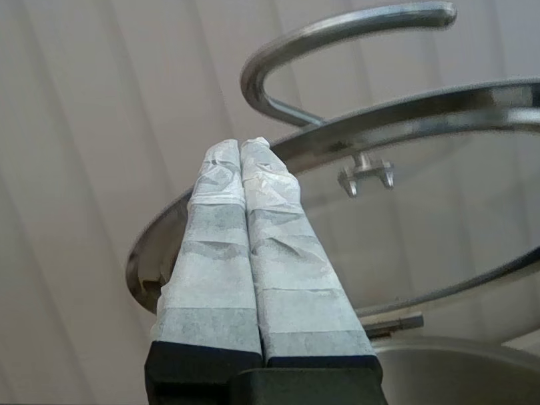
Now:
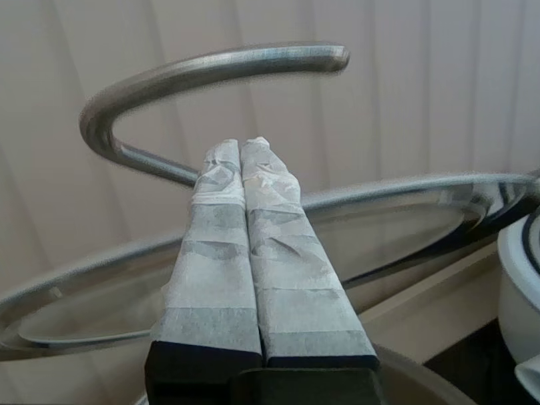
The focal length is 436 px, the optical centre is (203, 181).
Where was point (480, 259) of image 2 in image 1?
out of view
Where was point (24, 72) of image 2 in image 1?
[181, 85]
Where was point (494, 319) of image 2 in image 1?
out of view
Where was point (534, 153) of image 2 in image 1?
out of view
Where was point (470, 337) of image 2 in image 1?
out of view
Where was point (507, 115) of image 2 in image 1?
out of view
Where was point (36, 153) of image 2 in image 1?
[186, 152]
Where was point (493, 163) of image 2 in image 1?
out of view
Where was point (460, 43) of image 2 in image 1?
out of view
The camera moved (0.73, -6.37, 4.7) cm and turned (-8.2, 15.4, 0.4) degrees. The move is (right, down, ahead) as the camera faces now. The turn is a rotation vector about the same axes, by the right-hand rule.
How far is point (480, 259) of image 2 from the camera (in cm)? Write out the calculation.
Match in image 1: out of view, so can't triangulate
Estimated depth ≈ 56.1 cm
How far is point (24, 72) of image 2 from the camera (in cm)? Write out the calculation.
Match in image 1: (181, 85)
Lens distortion: small
Without the rotation = (181, 85) rotated by (8.2, -15.4, -0.4) degrees = (54, 10)
Disparity in y = 10 - 72 = -62 px
Pixels from centre = 10 - 181 = -171 px
Depth = (focal length · move down - pixels from centre · move ahead) / disparity = (436 · (-6.37) - (-171) · 4.7) / (-62) = (-2777.32 - (-803.7)) / (-62) = -1973.62 / (-62) = 31.8 cm
